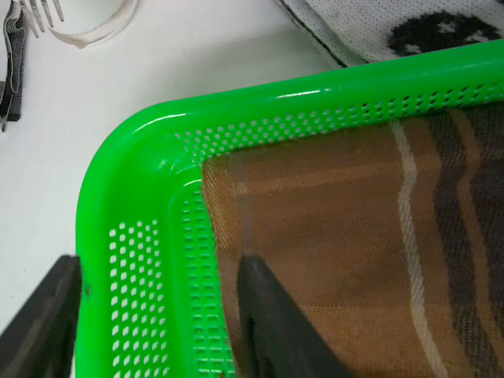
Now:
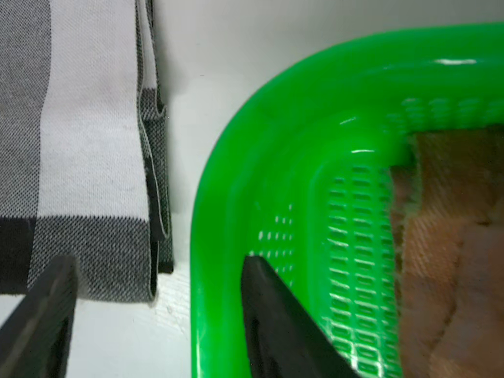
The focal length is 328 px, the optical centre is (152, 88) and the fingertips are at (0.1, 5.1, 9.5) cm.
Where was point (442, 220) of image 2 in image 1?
[224, 207]
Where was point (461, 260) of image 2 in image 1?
[240, 231]
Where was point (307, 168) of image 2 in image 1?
[163, 193]
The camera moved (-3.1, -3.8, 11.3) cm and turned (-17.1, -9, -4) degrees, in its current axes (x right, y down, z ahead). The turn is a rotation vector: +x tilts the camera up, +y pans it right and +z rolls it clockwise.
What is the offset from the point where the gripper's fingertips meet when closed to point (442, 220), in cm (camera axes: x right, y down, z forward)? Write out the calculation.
Same point in image 1: (224, 207)
Lens distortion: small
With the camera's turn undone = (224, 207) rotated by (17.1, 9, 4) degrees = (269, 113)
Shift in x = 269 - 442 = -173 px
Pixels from centre = 269 - 152 = 117 px
Depth = (focal length · move right - pixels from centre · move ahead) / shift = (328 · (-3.1) - 117 · 11.3) / (-173) = (-1016.8 - 1322.1) / (-173) = -2338.9 / (-173) = 13.5 cm
Right of the camera ≈ 12.0 cm
Down from the camera ≈ 5.1 cm
Offset = (right, down, depth) - fingertips = (12.0, 5.1, 13.5) - (0.1, 5.1, 9.5) = (11.9, 0.0, 4.0) cm
Is that point where the fingertips would close? no
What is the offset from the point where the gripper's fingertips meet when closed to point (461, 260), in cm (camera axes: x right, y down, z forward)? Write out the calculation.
Same point in image 1: (240, 231)
Lens distortion: small
With the camera's turn undone = (240, 231) rotated by (17.1, 9, 4) degrees = (282, 137)
Shift in x = 282 - 461 = -179 px
Pixels from centre = 282 - 152 = 130 px
Depth = (focal length · move right - pixels from centre · move ahead) / shift = (328 · (-3.1) - 130 · 11.3) / (-179) = (-1016.8 - 1469) / (-179) = -2485.8 / (-179) = 13.9 cm
Right of the camera ≈ 13.2 cm
Down from the camera ≈ 6.9 cm
Offset = (right, down, depth) - fingertips = (13.2, 6.9, 13.9) - (0.1, 5.1, 9.5) = (13.1, 1.8, 4.4) cm
Is that point where the fingertips would close? no
